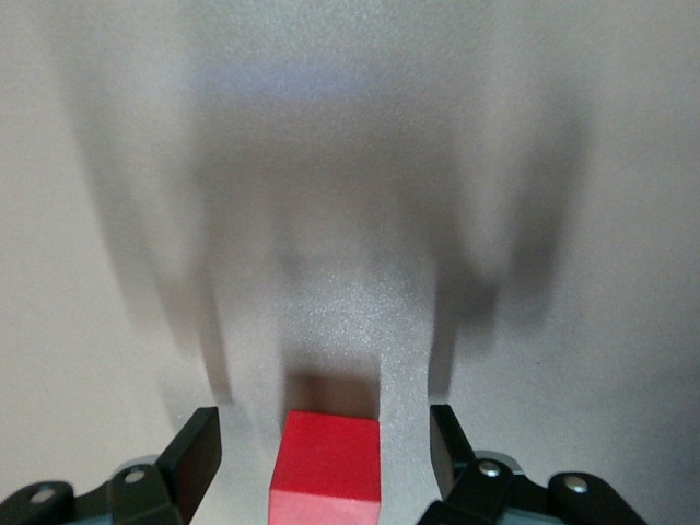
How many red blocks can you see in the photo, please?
There is one red block.

Estimate the real-world distance between pixel <94, 423> and the red cube at <329, 474>. Use centimeters. Leave out the unit.
10.2

closer to camera: pixel <580, 401> or the red cube at <329, 474>?
red cube at <329, 474>

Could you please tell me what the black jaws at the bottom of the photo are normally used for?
They are normally used for grasping and holding objects.

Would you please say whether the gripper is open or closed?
It is open.

closer to camera: pixel <94, 423> or pixel <101, 83>?
pixel <101, 83>

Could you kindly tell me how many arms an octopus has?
An octopus has eight arms.

